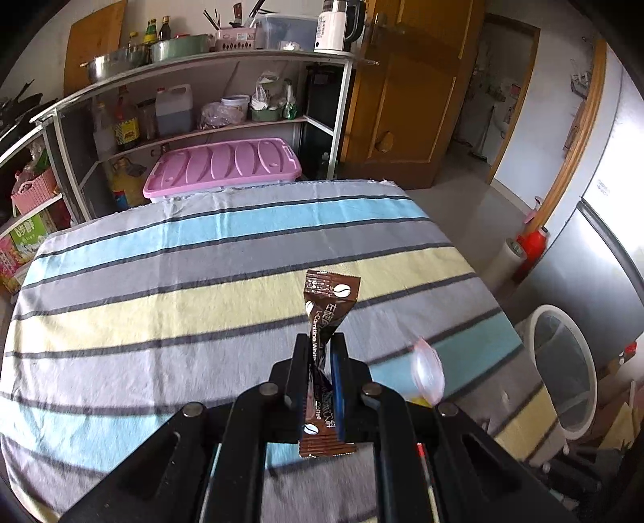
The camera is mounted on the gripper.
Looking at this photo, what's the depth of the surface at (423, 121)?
1067mm or so.
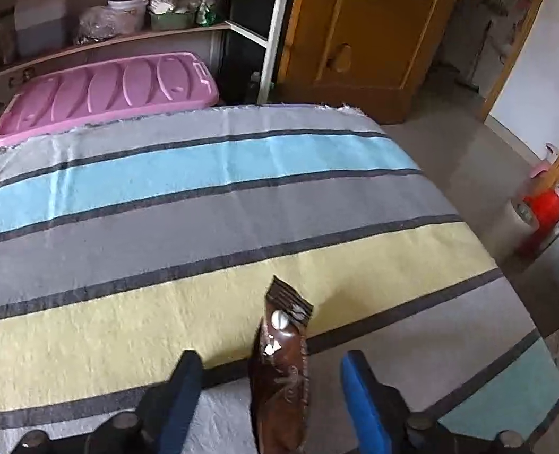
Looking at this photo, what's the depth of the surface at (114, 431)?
61mm or so.
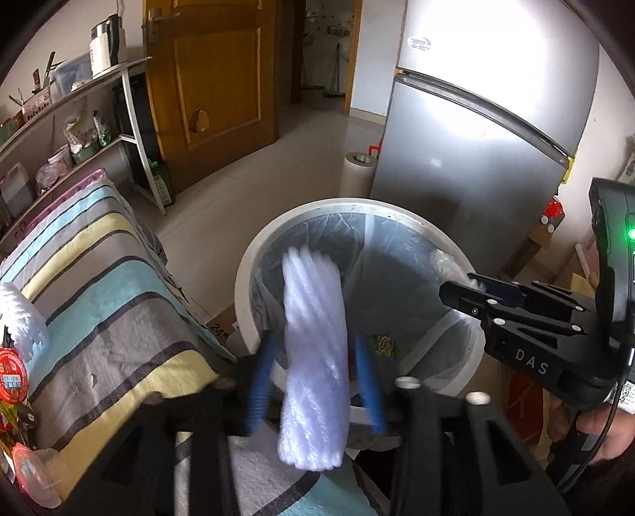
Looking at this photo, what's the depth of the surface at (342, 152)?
1457mm or so.
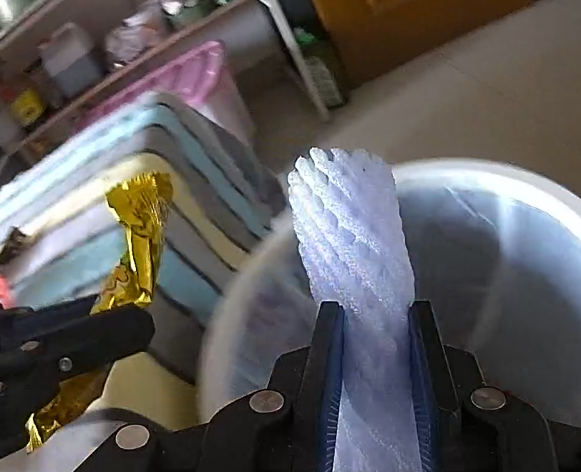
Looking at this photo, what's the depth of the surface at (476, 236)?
284mm or so.
